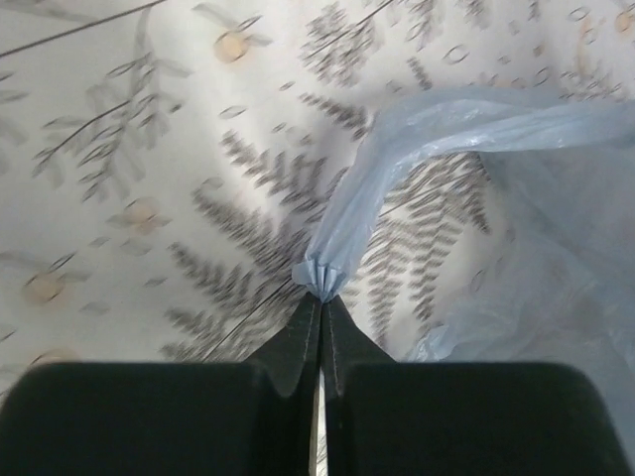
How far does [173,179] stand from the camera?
0.421 ft

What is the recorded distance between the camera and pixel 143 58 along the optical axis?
0.394ft

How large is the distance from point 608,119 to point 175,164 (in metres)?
0.187

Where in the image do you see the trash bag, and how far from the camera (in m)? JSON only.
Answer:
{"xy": [344, 223], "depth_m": 0.147}

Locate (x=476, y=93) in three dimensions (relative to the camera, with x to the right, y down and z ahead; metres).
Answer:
(0.061, -0.055, 0.160)

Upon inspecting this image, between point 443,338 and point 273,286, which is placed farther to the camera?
point 443,338

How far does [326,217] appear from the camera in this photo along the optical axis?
0.147 meters

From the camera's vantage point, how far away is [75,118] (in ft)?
0.383

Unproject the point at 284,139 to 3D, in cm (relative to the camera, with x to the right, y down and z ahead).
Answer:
(-1.1, -3.2, 13.9)

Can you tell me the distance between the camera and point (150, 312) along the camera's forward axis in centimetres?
13.3

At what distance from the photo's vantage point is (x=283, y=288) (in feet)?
0.484

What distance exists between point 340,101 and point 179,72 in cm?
5.2

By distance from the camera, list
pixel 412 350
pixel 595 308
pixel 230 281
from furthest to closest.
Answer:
pixel 595 308 > pixel 412 350 > pixel 230 281

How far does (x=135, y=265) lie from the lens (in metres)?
0.129

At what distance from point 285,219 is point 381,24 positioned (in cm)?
7.4

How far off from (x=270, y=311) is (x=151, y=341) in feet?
0.127

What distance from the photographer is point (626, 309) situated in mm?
203
